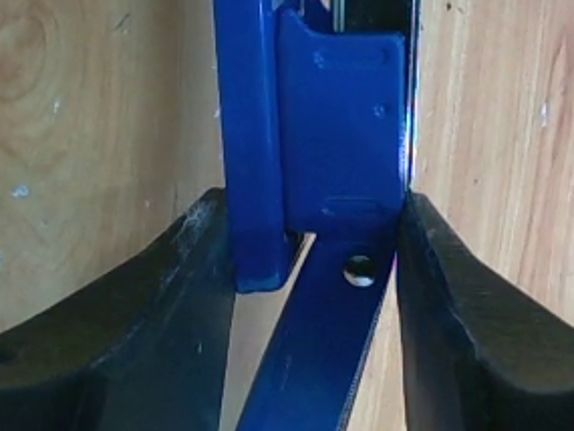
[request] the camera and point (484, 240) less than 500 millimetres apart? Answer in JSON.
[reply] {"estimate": true}
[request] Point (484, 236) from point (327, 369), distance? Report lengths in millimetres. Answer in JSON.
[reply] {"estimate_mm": 144}
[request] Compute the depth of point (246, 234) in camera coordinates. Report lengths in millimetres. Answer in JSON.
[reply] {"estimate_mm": 137}
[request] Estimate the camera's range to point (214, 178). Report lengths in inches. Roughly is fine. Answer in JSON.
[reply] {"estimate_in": 7}
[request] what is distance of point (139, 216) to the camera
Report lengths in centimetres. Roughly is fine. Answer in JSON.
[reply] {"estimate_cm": 17}
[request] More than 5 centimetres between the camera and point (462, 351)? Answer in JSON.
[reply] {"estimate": true}
